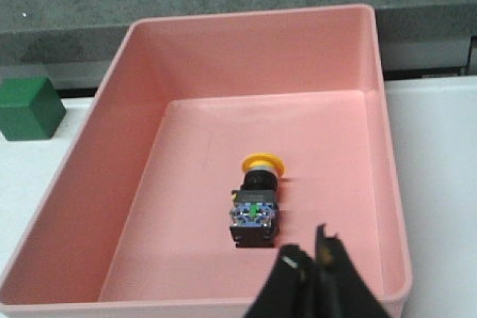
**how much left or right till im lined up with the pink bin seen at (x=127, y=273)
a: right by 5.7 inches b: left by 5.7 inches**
b

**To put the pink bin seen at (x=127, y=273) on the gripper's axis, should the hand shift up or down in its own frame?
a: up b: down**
b

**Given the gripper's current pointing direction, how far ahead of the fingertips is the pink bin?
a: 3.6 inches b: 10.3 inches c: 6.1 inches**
b

